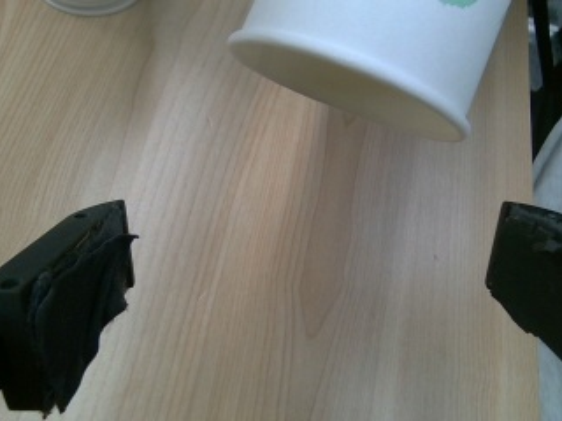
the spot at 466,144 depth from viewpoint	24.7 centimeters
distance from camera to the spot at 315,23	7.3 centimeters
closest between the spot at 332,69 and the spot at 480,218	The spot at 332,69
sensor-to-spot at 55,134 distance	19.9 centimeters
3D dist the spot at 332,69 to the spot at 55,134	17.9 centimeters
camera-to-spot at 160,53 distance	22.7 centimeters
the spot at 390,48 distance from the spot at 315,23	1.5 centimeters
